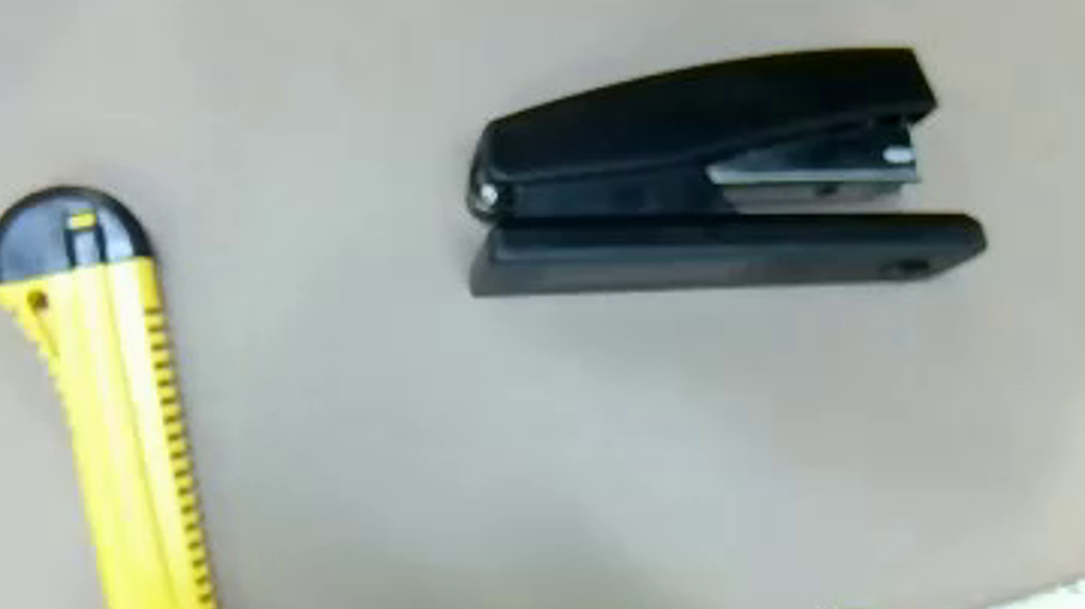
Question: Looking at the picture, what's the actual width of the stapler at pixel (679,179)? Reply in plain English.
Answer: Maybe 51 mm.

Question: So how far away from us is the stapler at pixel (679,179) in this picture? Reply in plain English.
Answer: Maybe 237 mm.

